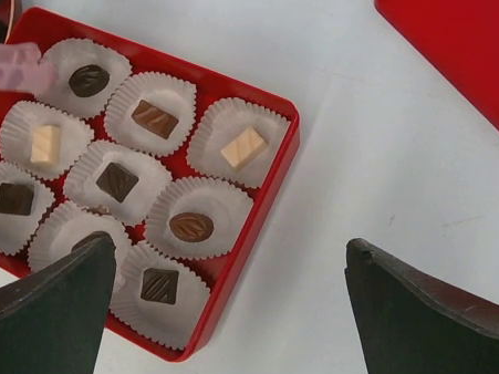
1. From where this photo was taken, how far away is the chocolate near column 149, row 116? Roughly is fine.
around 15 inches
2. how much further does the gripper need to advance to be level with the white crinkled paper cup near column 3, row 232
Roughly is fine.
around 5 inches
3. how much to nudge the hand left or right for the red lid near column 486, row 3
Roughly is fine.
8 inches right
